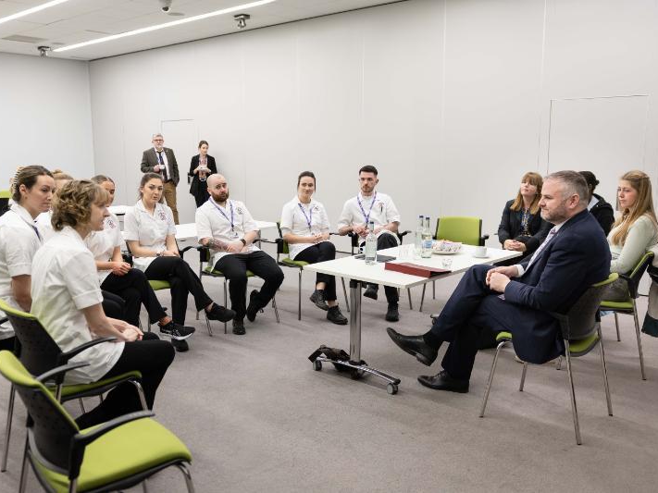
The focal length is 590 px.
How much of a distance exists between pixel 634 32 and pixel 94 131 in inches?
427

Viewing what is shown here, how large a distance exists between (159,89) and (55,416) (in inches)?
413

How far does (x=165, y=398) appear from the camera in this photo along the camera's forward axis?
11.6 ft

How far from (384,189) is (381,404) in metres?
5.04

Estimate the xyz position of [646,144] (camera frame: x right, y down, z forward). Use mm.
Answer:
(3187, -1022, 5972)

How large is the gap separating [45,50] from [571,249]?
11.1 metres

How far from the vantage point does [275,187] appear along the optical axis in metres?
9.54

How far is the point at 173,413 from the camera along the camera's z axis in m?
3.33

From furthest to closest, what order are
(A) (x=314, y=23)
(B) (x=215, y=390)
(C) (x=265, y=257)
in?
(A) (x=314, y=23)
(C) (x=265, y=257)
(B) (x=215, y=390)

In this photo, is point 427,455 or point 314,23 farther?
point 314,23

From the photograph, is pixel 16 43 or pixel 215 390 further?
pixel 16 43

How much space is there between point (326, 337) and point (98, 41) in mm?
8243

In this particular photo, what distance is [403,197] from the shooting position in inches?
315

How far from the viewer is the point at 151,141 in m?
11.7

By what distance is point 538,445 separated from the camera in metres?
2.97

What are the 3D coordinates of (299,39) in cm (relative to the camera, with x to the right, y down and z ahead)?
(-44, -309, 884)

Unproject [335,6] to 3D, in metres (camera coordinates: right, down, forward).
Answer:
(0.09, -3.21, 7.97)

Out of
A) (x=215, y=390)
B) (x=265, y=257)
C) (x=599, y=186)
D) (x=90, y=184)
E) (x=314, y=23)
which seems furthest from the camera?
(x=314, y=23)

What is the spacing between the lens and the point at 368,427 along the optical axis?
3161mm

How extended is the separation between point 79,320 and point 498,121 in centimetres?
574

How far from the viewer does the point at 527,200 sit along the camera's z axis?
5.01 m

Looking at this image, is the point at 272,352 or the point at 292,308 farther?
the point at 292,308

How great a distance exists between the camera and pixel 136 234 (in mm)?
4719
